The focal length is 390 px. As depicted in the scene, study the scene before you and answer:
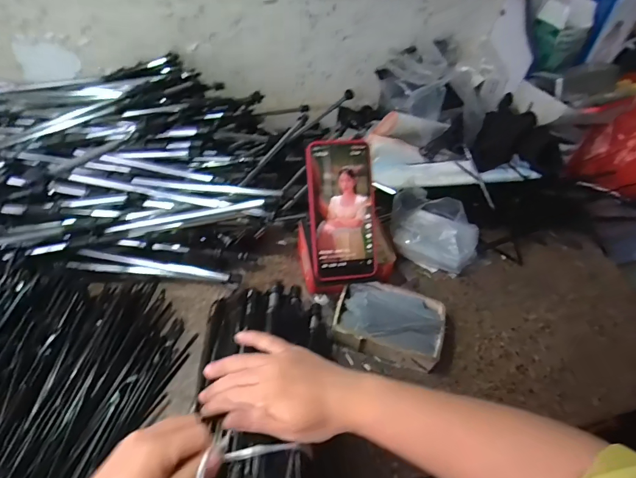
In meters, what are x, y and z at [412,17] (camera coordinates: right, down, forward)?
(0.179, -0.417, 0.729)

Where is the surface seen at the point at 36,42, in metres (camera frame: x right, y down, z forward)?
(-0.446, -0.310, 0.613)

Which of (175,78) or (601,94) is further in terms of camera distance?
(601,94)

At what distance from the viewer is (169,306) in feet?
1.61

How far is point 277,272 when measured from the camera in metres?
0.55

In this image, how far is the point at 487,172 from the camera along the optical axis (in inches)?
27.43

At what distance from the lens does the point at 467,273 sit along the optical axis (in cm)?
58.0

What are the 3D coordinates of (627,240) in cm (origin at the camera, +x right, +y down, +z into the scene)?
(56.0, 0.3, 70.0)

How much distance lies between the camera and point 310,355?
0.35 metres

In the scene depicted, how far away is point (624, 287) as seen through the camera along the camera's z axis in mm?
564

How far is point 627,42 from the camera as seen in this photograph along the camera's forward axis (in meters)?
0.77

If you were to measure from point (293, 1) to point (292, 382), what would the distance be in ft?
2.01

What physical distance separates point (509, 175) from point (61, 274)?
2.223ft

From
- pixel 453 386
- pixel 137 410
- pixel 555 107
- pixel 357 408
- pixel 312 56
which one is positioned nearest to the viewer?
pixel 357 408

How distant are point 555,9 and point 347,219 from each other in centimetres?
61.6

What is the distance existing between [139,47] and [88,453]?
0.61 metres

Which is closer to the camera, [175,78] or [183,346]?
[183,346]

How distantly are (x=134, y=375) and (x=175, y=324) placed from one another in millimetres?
82

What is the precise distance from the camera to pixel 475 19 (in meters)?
0.76

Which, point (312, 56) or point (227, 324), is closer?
point (227, 324)

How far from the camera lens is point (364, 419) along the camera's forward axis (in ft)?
1.04

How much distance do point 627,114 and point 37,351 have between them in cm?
98.8

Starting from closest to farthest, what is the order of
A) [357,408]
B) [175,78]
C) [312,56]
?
[357,408], [175,78], [312,56]
